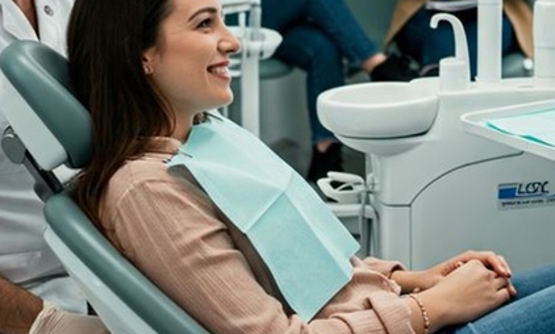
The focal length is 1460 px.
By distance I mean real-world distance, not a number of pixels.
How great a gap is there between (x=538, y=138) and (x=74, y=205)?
2.50 feet

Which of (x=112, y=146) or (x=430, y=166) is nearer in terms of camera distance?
(x=112, y=146)

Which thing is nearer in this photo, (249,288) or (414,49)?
(249,288)

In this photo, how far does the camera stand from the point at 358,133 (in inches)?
97.8

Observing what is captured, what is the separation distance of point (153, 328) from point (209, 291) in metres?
0.09

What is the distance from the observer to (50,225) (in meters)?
1.83

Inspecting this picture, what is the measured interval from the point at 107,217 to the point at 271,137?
299cm

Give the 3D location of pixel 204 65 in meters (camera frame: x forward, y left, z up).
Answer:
(1.95, 0.10, 0.14)

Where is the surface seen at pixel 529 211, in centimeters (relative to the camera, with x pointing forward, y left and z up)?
(256, -45, -8)

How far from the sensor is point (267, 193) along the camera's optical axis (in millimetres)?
1938

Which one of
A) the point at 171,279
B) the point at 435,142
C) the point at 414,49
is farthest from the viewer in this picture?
the point at 414,49

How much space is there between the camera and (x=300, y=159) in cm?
493

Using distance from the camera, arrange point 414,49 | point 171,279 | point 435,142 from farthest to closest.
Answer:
point 414,49
point 435,142
point 171,279

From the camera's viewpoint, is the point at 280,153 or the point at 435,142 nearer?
the point at 435,142

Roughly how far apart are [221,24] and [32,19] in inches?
14.9

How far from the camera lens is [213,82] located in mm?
1968

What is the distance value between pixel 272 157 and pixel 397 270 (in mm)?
275

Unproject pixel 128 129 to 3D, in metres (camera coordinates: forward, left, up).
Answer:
(1.92, 0.19, 0.05)

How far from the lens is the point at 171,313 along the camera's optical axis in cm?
174

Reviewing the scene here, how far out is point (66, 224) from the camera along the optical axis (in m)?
1.79

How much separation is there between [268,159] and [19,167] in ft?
1.21

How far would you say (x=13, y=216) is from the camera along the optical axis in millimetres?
2120

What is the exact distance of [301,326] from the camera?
183 cm
